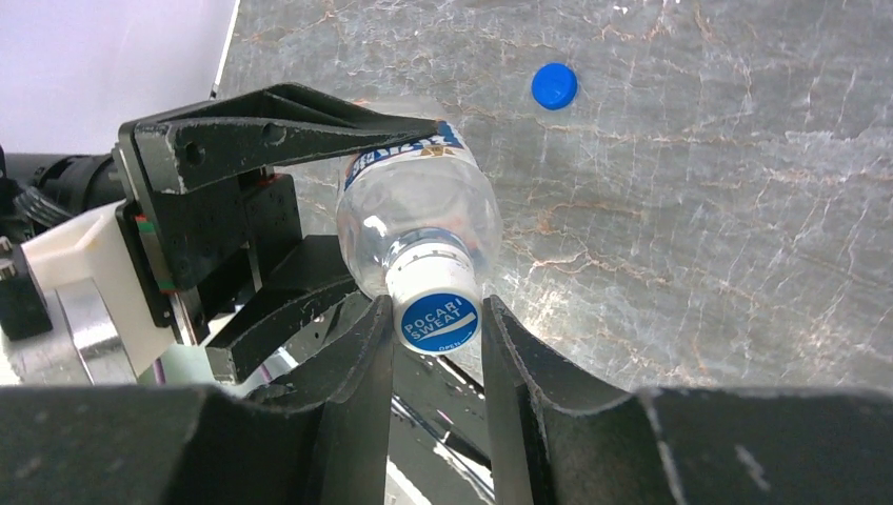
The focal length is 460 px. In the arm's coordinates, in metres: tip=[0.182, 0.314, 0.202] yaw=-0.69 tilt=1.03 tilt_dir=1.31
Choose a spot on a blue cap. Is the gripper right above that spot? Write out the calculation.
Blue cap: at (553, 86)
Spot straight below the gripper: (439, 305)
Gap right in the image ≈ -0.030 m, ignoring height (the point only appears right of the landing spot because of the viewpoint)
Gap up in the image ≈ 0.134 m
Image right, in the arm's axes = (cos(yaw), sin(yaw)) = (cos(-0.69), sin(-0.69)) = (0.771, -0.637)
Image up, in the arm's axes = (-sin(yaw), cos(yaw)) = (0.637, 0.771)
Move = gap right × image right + gap up × image up = -0.030 × (0.771, -0.637) + 0.134 × (0.637, 0.771) = (0.062, 0.122) m
Target = tip + move = (0.182, 0.314) + (0.062, 0.122) = (0.244, 0.436) m
Length of the move = √(0.062² + 0.122²) = 0.137 m
Lined up (within 0.02 m)? 0.137 ≥ 0.02, so no
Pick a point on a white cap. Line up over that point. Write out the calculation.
White cap: at (429, 278)
Spot straight below the gripper: (439, 305)
Gap right in the image ≈ 0.002 m
Gap up in the image ≈ 0.010 m
Image right, in the arm's axes = (cos(yaw), sin(yaw)) = (cos(-0.69), sin(-0.69)) = (0.771, -0.637)
Image up, in the arm's axes = (-sin(yaw), cos(yaw)) = (0.637, 0.771)
Move = gap right × image right + gap up × image up = 0.002 × (0.771, -0.637) + 0.010 × (0.637, 0.771) = (0.008, 0.006) m
Target = tip + move = (0.182, 0.314) + (0.008, 0.006) = (0.190, 0.320) m
Length of the move = √(0.008² + 0.006²) = 0.010 m
Already lined up (within 0.02 m)? 0.010 < 0.02, so yes
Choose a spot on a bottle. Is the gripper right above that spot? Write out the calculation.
Bottle: at (419, 221)
Spot straight below the gripper: (439, 305)
Gap right in the image ≈ -0.015 m
Gap up in the image ≈ 0.029 m
Image right, in the arm's axes = (cos(yaw), sin(yaw)) = (cos(-0.69), sin(-0.69)) = (0.771, -0.637)
Image up, in the arm's axes = (-sin(yaw), cos(yaw)) = (0.637, 0.771)
Move = gap right × image right + gap up × image up = -0.015 × (0.771, -0.637) + 0.029 × (0.637, 0.771) = (0.007, 0.032) m
Target = tip + move = (0.182, 0.314) + (0.007, 0.032) = (0.189, 0.346) m
Length of the move = √(0.007² + 0.032²) = 0.033 m
Lined up (within 0.02 m)? 0.033 ≥ 0.02, so no
